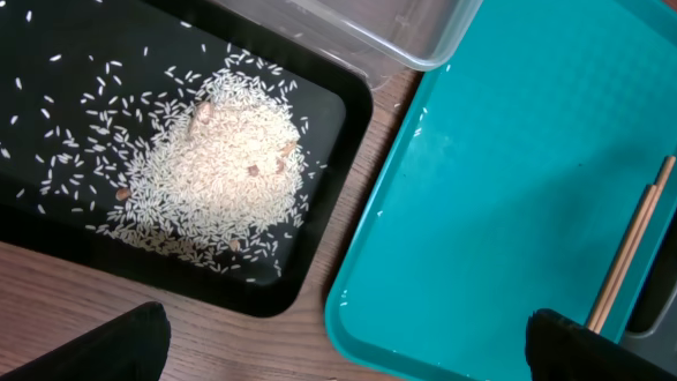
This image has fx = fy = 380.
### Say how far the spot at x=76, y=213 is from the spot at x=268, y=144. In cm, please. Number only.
14.4

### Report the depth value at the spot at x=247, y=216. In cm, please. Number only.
29.5

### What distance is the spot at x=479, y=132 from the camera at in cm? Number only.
33.2

